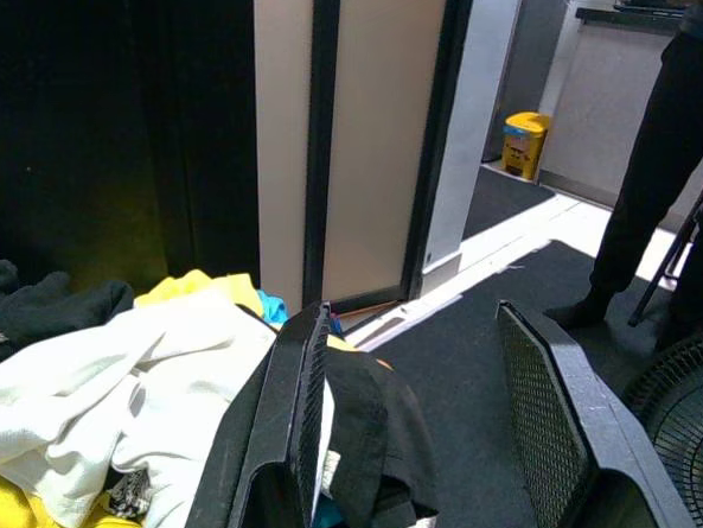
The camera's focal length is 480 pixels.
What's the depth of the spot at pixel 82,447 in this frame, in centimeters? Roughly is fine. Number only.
27
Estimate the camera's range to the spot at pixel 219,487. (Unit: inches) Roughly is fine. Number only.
3
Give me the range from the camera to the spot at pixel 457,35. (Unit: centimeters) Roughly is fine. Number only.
102
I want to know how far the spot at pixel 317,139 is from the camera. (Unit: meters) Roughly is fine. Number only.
0.98
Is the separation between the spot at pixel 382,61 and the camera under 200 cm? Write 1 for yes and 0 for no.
1
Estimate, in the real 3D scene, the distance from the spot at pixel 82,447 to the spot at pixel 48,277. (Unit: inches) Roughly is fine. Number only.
8
